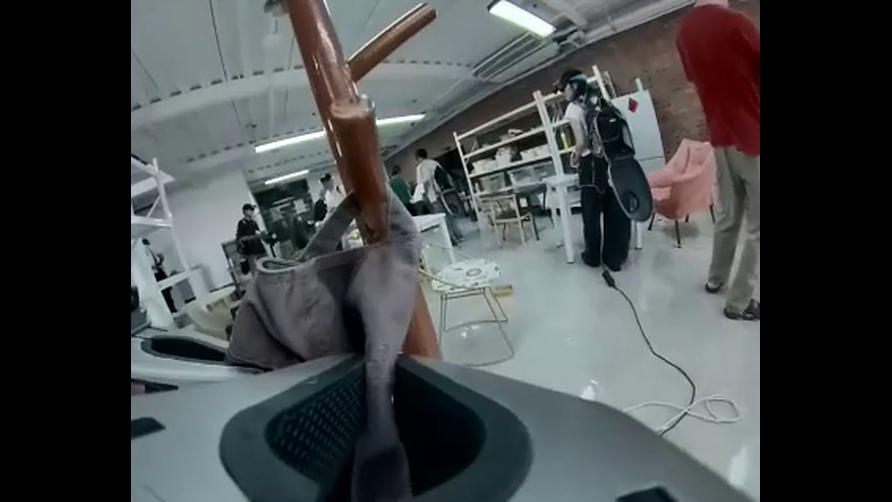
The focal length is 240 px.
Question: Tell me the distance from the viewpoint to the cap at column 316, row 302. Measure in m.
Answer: Approximately 0.11 meters.

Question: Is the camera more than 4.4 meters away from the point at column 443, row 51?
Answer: No

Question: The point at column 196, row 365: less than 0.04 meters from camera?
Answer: No

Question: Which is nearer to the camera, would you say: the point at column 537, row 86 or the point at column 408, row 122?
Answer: The point at column 537, row 86, it seems.

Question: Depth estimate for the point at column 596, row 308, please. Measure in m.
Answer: 1.57 meters from the camera.

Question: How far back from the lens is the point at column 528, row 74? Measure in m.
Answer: 3.57 meters.

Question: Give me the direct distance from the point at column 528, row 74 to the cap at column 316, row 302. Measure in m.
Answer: About 4.86 meters apart.

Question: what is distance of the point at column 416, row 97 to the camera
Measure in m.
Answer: Roughly 3.92 meters from the viewpoint.

